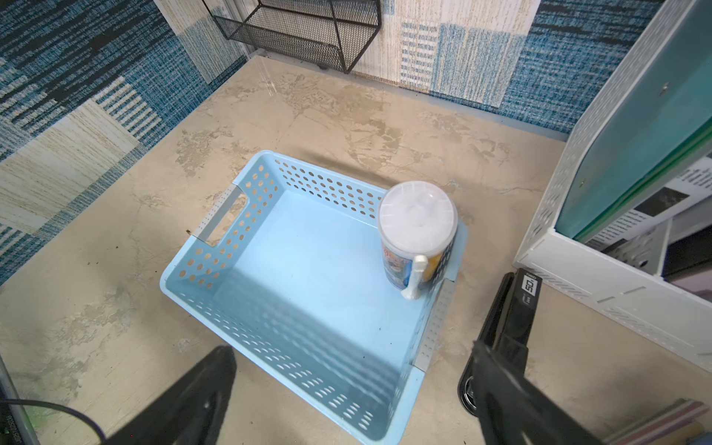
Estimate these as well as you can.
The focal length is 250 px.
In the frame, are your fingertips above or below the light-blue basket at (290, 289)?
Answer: below
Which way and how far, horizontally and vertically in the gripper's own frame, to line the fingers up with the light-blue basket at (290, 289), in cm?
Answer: 8.8 left and 14.9 down
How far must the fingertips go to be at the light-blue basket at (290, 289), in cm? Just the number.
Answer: 27.2
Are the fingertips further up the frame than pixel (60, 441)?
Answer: yes
